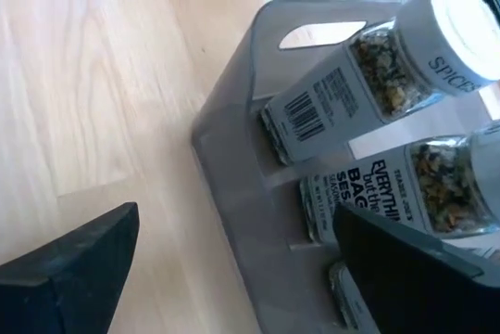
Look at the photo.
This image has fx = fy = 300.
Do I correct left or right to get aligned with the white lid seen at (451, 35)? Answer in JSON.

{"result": "right"}

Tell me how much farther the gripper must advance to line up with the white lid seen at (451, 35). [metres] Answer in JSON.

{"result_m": 0.015}

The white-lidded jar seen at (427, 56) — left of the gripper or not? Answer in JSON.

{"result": false}

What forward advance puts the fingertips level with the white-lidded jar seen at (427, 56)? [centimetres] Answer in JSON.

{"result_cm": 1.7}

